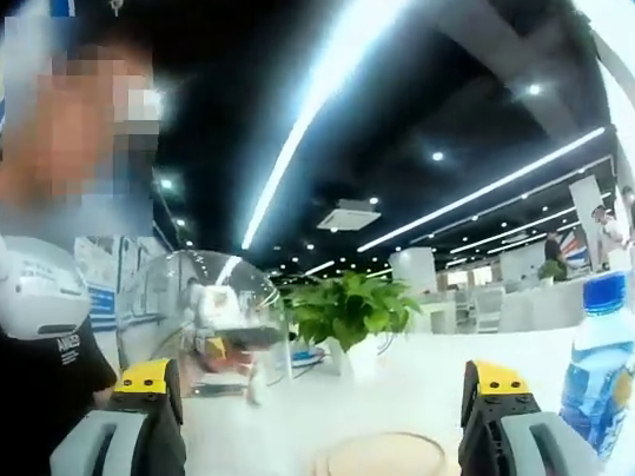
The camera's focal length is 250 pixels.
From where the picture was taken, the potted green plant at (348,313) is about 0.63 m away.
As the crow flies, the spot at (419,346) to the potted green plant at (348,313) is 0.54 m.
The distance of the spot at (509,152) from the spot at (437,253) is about 3.36 m.
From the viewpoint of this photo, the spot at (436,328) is 3.67 m away.
